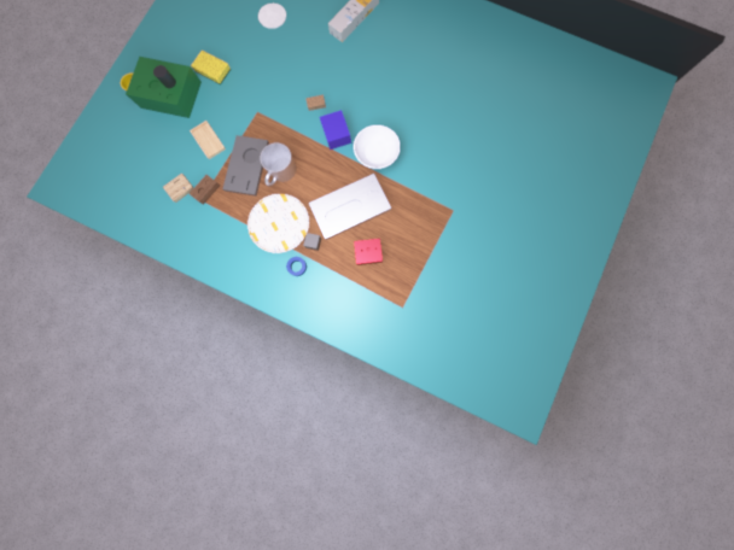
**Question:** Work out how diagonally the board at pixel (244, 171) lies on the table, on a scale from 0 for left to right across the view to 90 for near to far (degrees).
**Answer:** 80 deg

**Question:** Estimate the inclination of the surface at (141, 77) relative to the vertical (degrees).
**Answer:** 90 deg

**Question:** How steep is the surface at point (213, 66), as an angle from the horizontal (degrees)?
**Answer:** 0 deg

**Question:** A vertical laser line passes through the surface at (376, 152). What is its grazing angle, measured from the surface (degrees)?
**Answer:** 90 deg

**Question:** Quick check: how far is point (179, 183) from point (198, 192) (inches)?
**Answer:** 3 in

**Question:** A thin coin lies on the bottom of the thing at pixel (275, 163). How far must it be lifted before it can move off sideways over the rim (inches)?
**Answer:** 3 in

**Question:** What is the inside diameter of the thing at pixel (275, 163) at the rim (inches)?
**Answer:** 3 in

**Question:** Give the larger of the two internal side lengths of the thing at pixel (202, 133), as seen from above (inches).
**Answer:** 4 in

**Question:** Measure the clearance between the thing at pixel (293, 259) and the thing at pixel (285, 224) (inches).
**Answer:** 1 in

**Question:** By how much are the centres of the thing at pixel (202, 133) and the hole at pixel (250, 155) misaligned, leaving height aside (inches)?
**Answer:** 6 in

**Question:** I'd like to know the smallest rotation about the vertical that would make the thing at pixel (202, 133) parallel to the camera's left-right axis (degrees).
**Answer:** 56 deg

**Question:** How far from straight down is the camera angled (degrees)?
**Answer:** 8 deg

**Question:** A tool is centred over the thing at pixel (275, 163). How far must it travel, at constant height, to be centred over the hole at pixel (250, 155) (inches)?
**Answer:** 4 in

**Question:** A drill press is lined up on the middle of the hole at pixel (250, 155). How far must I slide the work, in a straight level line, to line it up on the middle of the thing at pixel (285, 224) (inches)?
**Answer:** 9 in

